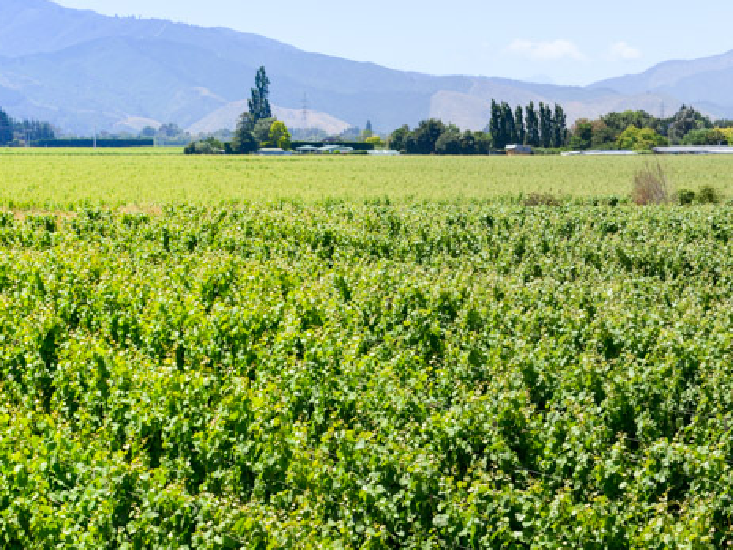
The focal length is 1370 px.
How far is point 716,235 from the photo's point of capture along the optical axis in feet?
188

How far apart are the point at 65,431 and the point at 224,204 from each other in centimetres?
5130

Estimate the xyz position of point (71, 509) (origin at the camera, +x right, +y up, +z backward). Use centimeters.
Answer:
(-355, -284, -1623)

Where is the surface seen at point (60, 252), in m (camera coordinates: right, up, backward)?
(-9.82, 0.74, -43.57)

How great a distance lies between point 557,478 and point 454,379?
6619 millimetres

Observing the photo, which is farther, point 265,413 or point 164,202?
point 164,202

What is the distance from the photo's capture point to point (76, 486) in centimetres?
1777

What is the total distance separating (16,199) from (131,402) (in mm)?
56074

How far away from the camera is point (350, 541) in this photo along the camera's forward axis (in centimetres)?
1527

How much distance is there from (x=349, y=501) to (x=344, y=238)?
115 feet

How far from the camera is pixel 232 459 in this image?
799 inches

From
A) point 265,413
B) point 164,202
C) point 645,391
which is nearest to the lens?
point 265,413

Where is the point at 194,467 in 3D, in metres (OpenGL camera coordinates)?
(-2.57, -2.89, -20.46)

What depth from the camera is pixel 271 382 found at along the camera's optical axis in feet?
82.0

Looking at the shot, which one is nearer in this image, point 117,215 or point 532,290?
point 532,290

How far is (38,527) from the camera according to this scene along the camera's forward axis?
15967mm

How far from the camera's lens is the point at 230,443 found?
20428mm

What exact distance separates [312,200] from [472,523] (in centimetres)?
6056

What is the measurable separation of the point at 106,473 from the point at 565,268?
101 ft

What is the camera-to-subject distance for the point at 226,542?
562 inches

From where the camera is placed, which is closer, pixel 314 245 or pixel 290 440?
pixel 290 440

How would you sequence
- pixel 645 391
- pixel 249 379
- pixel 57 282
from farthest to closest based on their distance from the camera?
pixel 57 282, pixel 249 379, pixel 645 391

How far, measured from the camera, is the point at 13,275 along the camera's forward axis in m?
38.1
